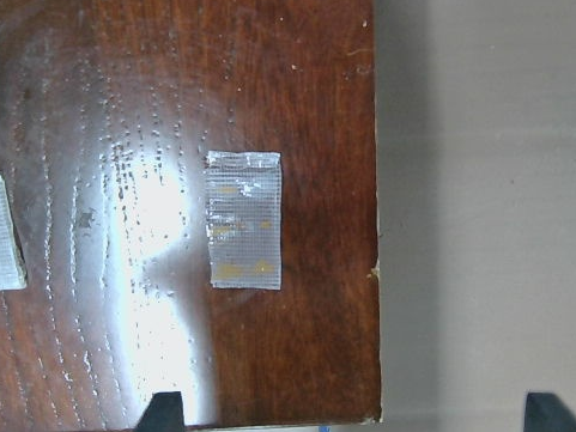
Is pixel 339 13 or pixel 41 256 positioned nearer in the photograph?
pixel 339 13

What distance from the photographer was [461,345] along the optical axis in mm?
473

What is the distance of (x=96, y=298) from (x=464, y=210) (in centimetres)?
30.2

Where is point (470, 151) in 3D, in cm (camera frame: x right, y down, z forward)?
(14.2, -5.1, 43.5)

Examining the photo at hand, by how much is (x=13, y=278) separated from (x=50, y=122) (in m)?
0.071

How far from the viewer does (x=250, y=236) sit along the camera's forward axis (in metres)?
0.243

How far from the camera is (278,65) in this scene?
0.230 m

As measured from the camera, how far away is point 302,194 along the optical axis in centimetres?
24.0

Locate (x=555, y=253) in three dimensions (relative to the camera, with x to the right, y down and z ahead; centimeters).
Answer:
(21.9, 3.0, 45.4)

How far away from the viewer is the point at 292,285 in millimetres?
248

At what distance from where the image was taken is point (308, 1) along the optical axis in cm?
22.4

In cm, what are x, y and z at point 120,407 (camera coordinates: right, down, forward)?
(-7.8, 9.0, 26.2)

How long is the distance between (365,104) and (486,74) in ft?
0.761

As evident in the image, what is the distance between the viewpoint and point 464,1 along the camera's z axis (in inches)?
16.14

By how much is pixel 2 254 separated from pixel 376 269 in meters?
0.163

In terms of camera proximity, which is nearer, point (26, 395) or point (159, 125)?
point (159, 125)

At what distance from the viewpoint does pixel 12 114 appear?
23.5 centimetres

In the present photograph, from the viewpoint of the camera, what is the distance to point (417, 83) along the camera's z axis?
1.394 feet

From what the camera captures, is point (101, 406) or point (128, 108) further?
point (101, 406)

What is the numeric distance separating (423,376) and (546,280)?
132mm

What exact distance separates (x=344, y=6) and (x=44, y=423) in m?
0.231
